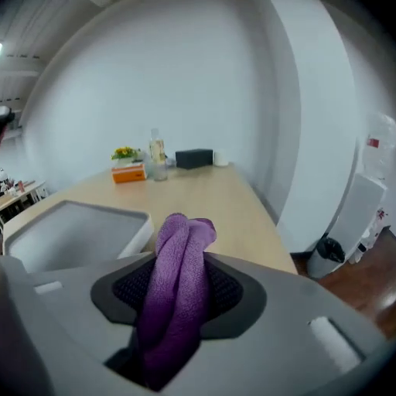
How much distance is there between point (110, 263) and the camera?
0.198 feet

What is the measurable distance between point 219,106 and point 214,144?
0.27 m

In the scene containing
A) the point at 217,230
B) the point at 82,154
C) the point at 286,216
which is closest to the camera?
the point at 217,230

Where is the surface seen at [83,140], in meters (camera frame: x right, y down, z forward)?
(-1.234, -0.648, 0.838)

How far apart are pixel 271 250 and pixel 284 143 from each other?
0.81 metres

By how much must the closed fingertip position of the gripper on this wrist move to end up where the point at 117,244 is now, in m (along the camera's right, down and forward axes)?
(-0.107, 0.027, 0.050)

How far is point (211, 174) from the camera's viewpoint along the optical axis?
0.55 meters

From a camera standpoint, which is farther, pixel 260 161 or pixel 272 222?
pixel 260 161

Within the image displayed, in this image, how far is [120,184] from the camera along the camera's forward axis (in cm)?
44.9

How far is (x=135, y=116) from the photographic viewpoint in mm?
733

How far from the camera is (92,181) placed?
511mm

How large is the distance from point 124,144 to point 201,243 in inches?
43.87

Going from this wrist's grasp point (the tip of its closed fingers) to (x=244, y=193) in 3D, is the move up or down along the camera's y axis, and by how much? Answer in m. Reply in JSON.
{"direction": "up", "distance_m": 0.067}

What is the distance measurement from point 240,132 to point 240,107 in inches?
6.81

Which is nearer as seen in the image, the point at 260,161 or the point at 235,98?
the point at 235,98

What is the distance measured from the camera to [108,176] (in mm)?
604

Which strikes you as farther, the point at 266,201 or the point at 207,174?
the point at 266,201

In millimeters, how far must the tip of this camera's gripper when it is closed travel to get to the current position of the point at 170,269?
29

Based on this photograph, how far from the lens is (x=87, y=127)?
77.3 cm

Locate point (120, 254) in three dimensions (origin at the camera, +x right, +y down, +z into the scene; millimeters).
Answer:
(-94, 72, 117)

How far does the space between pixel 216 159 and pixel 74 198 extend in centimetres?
75.9

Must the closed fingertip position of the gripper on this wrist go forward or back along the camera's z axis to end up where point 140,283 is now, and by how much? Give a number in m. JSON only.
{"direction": "back", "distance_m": 0.040}

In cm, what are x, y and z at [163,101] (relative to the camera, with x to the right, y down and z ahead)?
(-23.0, -71.5, 67.8)

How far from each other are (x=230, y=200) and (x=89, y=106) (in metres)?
1.50

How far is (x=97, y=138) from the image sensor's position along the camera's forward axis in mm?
828

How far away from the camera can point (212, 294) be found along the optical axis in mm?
76

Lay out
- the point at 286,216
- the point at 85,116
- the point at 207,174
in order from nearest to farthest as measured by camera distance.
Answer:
the point at 207,174
the point at 286,216
the point at 85,116
